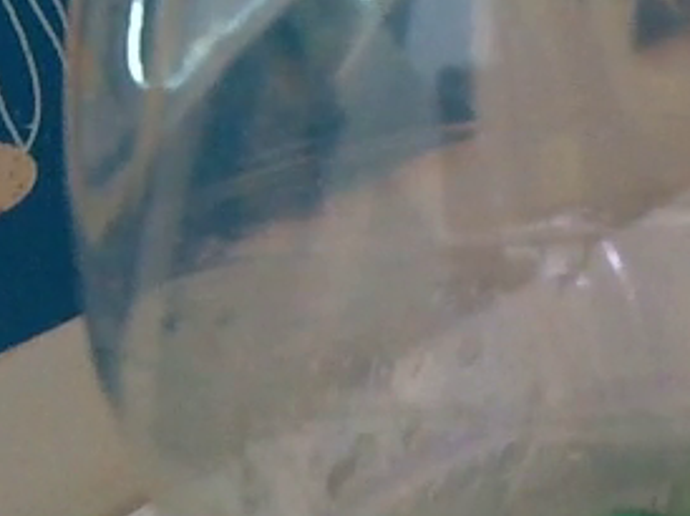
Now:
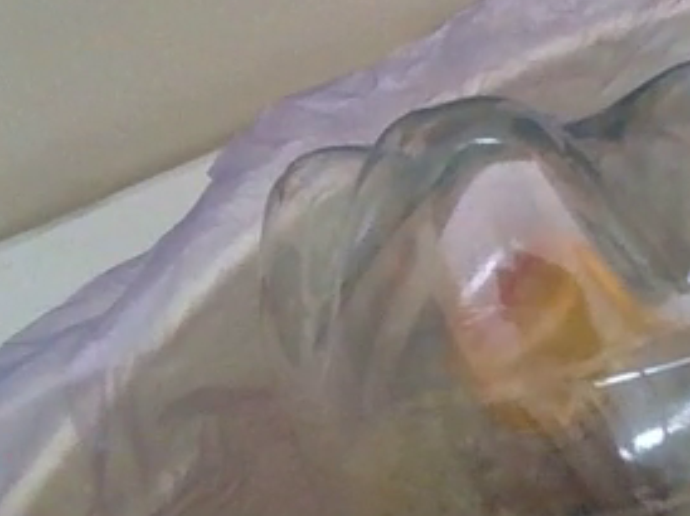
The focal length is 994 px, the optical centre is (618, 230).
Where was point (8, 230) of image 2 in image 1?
out of view
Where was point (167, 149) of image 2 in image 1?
out of view
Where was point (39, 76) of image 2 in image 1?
out of view
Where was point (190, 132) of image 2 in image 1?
out of view
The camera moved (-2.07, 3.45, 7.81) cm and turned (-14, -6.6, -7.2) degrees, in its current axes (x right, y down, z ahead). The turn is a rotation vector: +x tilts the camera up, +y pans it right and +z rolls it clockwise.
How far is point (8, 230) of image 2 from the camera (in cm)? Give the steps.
Same point in image 1: out of view, so can't triangulate
Depth by eye ≈ 46.1 cm
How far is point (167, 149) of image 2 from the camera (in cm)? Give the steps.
Same point in image 1: out of view, so can't triangulate
Depth by eye ≈ 47.9 cm
